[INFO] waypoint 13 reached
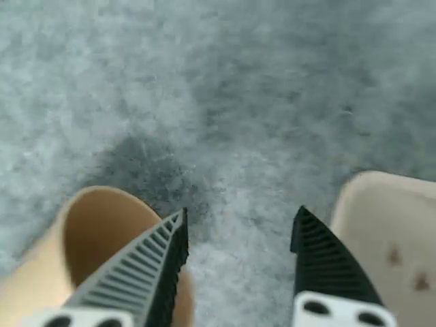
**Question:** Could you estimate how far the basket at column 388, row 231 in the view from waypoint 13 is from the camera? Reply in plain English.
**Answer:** The basket at column 388, row 231 in the view from waypoint 13 has a depth from the camera of 0.153 metres.

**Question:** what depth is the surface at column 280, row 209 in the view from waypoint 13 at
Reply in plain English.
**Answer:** The surface at column 280, row 209 in the view from waypoint 13 has a depth from the camera of 0.152 metres.

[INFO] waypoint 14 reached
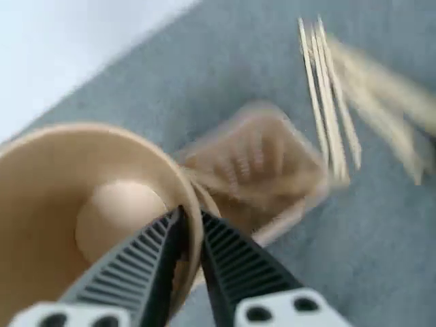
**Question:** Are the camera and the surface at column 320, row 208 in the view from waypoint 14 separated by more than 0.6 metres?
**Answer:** No.

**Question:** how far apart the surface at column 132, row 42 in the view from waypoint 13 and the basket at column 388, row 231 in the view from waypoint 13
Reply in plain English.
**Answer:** The surface at column 132, row 42 in the view from waypoint 13 and the basket at column 388, row 231 in the view from waypoint 13 are 0.147 metres apart.

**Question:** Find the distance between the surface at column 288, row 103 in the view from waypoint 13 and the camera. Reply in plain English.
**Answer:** From the lens, the surface at column 288, row 103 in the view from waypoint 13 is about 0.135 metres away.

